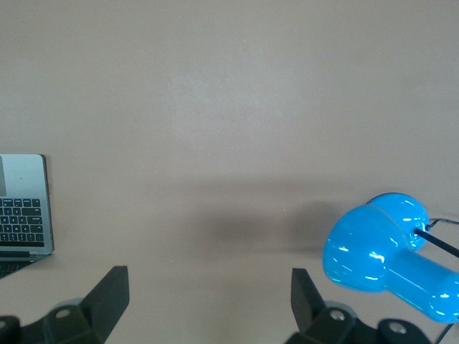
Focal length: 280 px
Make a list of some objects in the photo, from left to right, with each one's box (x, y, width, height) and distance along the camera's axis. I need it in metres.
1. silver laptop: [0, 154, 54, 124]; 0.574 m
2. blue desk lamp: [323, 193, 136, 130]; 0.317 m

